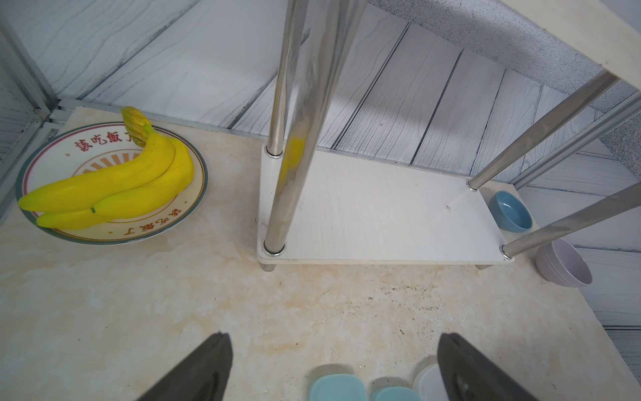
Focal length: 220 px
Based on this wrist cam shot, is the plate near x=94, y=146 left of where the TCP is now?
A) Yes
B) No

A)

How far does the TCP still need to travel forward to reach the level of the plate near x=94, y=146?
A) 143 mm
B) 266 mm

B)

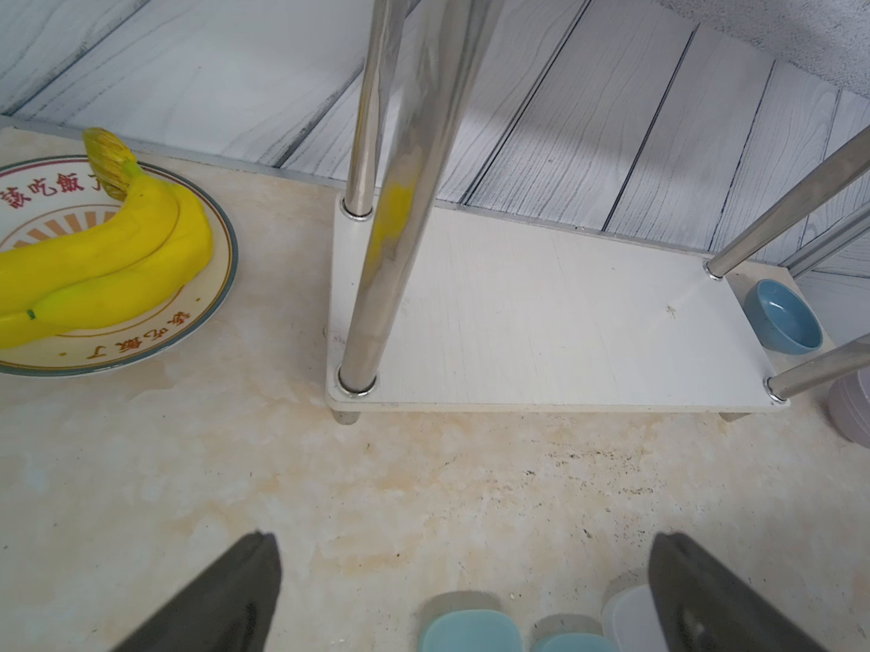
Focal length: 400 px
Based on this wrist cam shot, is the plate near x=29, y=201 left of where the TCP is now?
A) No
B) Yes

B)

How far does the TCP still need to travel forward to reach the level of the plate?
A) 71 mm
B) 136 mm
C) 261 mm

C)

